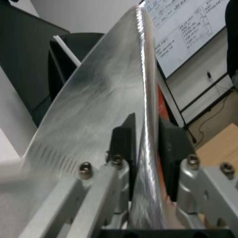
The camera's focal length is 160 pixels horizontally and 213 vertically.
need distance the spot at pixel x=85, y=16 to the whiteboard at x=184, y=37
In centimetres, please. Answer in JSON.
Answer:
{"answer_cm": 142}
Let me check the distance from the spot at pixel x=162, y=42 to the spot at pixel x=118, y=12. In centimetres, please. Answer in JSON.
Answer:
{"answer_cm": 72}
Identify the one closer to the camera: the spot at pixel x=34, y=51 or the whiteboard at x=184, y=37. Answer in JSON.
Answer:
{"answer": "spot at pixel x=34, y=51"}
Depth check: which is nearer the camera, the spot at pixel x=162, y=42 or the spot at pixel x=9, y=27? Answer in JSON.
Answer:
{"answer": "spot at pixel x=9, y=27"}
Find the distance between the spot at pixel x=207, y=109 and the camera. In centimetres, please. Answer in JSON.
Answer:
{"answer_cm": 250}
